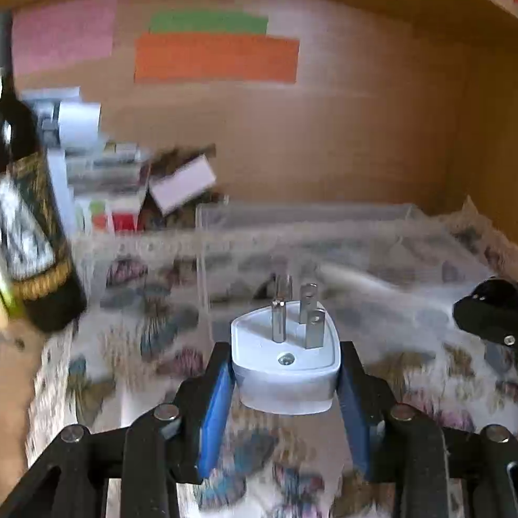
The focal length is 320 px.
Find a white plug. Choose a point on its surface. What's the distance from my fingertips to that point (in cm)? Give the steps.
Where the fingertips would meet: pixel (285, 353), depth ~ 13.1 cm
White plug: pixel (286, 372), depth ~ 10.4 cm
Ahead = object depth - fingertip depth = 10.4 - 13.1 = -2.7 cm
Right of the fingertips ~ 0.0 cm
Down from the fingertips ~ 0.0 cm
Total distance = sqrt(ahead**2 + right**2 + down**2) = sqrt((-2.7)**2 + 0.0**2 + 0.0**2) = 2.7 cm
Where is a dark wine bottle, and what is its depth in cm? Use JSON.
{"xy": [43, 251], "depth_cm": 20.9}
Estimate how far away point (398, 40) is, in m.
0.370
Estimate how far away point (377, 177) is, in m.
0.499
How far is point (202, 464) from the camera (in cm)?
6.8
